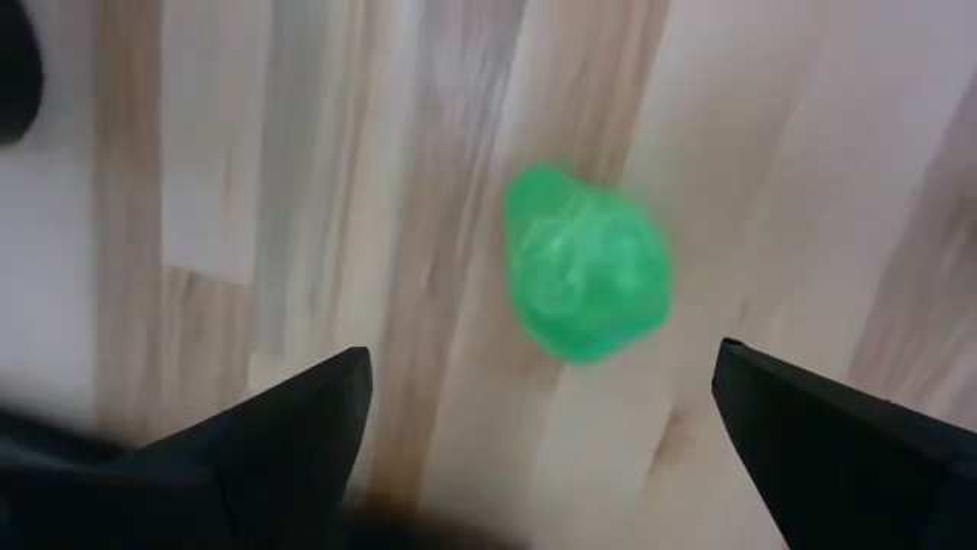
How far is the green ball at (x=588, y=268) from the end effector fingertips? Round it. 0.04m.
